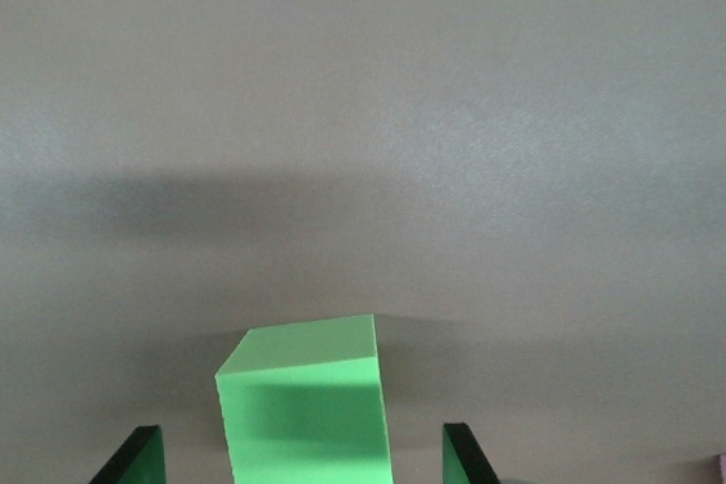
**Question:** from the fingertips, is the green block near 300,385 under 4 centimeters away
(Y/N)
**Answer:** Y

